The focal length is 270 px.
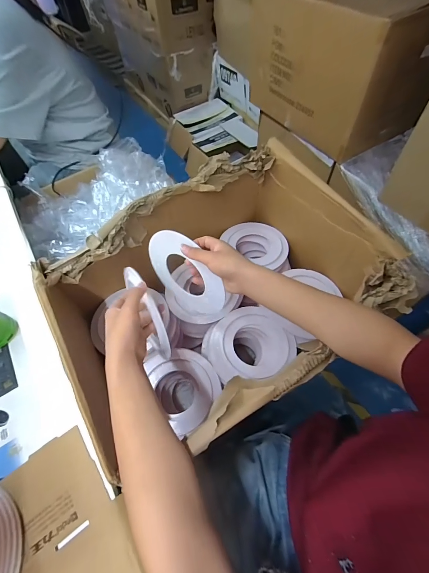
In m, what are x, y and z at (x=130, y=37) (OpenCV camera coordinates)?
(-0.621, -1.845, 2.002)

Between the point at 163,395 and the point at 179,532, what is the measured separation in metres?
0.393

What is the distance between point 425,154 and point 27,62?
109.9cm

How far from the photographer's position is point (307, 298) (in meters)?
0.416

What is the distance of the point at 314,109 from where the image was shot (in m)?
0.970

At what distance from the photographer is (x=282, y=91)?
42.08 inches

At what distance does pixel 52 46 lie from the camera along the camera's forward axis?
766mm

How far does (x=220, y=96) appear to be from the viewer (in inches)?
73.02

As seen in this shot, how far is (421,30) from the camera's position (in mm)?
729

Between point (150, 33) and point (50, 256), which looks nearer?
point (50, 256)

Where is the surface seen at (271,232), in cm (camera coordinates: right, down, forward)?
(16.7, -15.6, 77.9)

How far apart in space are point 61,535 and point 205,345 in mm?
400

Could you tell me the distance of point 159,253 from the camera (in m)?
0.553

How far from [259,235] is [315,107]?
576mm

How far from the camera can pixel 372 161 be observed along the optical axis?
40.00 inches

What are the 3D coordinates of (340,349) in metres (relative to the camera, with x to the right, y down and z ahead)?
(0.185, 0.093, 0.394)

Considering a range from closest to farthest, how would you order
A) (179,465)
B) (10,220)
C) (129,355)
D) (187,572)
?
(187,572)
(179,465)
(129,355)
(10,220)

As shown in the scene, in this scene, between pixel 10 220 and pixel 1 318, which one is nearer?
pixel 1 318

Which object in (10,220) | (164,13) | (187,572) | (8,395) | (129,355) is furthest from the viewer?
(164,13)

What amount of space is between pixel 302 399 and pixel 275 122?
120.4 centimetres

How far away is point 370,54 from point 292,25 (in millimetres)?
318

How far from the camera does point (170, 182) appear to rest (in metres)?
0.837

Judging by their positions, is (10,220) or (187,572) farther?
(10,220)
